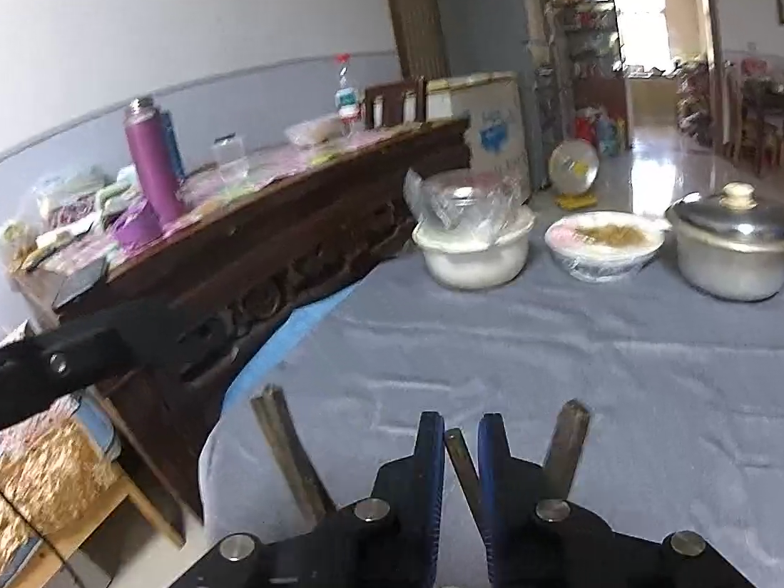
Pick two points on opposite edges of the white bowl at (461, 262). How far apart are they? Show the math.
Real span ≈ 15.4 cm
Edge pixels: (425, 260), (528, 243)
Apparent span = √((528 − 425)² + (260 − 243)²) = 104 px
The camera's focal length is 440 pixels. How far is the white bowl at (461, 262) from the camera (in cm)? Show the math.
Distance = focal length × real span / apparent span = 440 × 15.4 / 104 = 65.2 cm
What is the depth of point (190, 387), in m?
0.495
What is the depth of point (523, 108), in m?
2.732
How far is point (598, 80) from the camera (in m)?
3.996
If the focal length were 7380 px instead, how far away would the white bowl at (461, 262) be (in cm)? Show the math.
Distance = focal length × real span / apparent span = 7380 × 15.4 / 104 = 1092.8 cm
